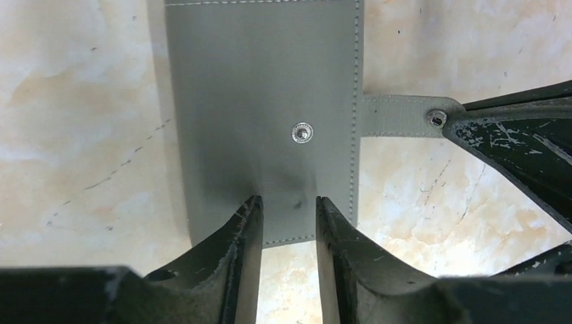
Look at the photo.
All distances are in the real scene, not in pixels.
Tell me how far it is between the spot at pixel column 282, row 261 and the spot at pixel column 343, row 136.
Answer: 8.2 cm.
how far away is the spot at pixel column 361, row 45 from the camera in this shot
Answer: 13.9 cm.
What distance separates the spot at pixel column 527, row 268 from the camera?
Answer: 30.1 cm.
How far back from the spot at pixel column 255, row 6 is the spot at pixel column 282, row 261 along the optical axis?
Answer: 6.9 cm.
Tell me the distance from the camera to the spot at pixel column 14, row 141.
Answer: 13.0 cm.
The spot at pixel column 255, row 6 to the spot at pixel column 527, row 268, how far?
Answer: 30.9 cm.
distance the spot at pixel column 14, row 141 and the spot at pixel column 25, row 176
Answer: 1.4 cm.
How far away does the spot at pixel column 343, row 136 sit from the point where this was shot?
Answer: 15.0 cm.
